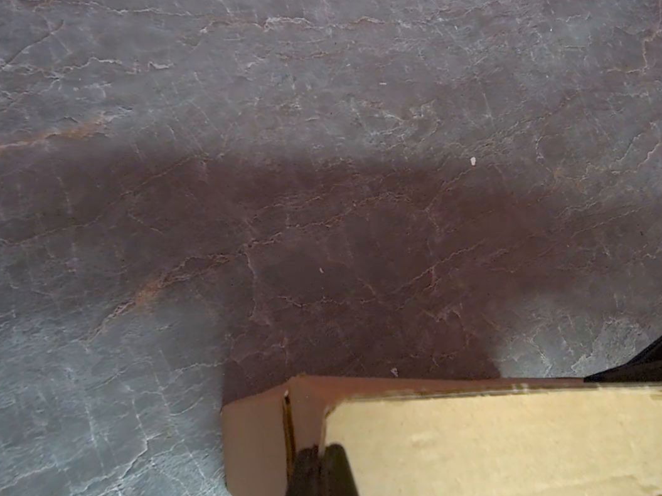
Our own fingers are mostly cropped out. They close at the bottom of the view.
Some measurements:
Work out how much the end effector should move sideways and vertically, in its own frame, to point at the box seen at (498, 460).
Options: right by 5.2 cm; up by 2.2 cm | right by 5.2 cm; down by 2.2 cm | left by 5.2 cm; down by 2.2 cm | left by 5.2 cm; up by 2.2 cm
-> right by 5.2 cm; down by 2.2 cm
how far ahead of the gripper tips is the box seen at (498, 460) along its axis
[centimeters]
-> 1.9 cm
